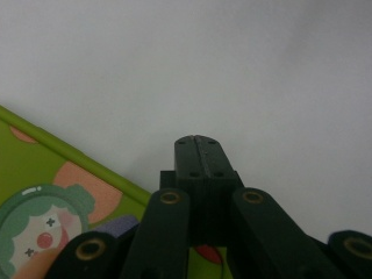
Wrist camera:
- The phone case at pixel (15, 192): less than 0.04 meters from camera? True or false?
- false
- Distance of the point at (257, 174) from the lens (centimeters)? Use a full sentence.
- The point at (257, 174) has a depth from the camera of 12.7 centimeters.
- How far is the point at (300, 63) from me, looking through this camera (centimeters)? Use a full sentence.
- Looking through the camera, the point at (300, 63) is about 15.4 centimeters away.
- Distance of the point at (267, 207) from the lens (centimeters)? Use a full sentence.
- The point at (267, 207) is at a depth of 6.4 centimeters.
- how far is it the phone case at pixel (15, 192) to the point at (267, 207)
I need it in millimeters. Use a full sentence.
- A string stretched from the phone case at pixel (15, 192) to the point at (267, 207) would measure 105 millimeters.
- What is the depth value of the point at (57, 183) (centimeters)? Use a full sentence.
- In camera coordinates, the point at (57, 183) has a depth of 11.1 centimeters.
